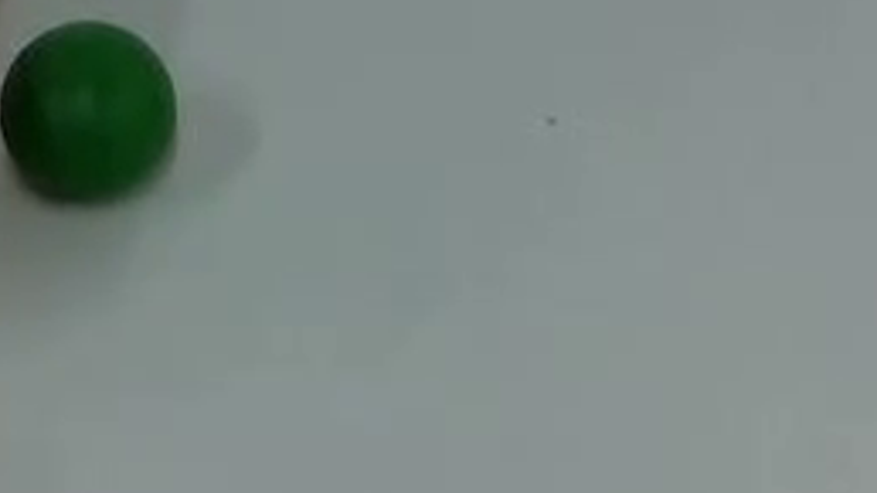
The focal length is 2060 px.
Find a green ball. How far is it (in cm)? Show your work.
Location: (90, 100)
Edge pixels: (88, 22), (88, 198)
Span in pixels = 198 - 22 = 176 px
True span ≈ 4.4 cm
Distance = focal length · true span / span in pixels = 2060 · 4.4 / 176 = 51.5 cm
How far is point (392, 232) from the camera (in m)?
0.524
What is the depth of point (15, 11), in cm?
57.8
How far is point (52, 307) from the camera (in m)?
0.507
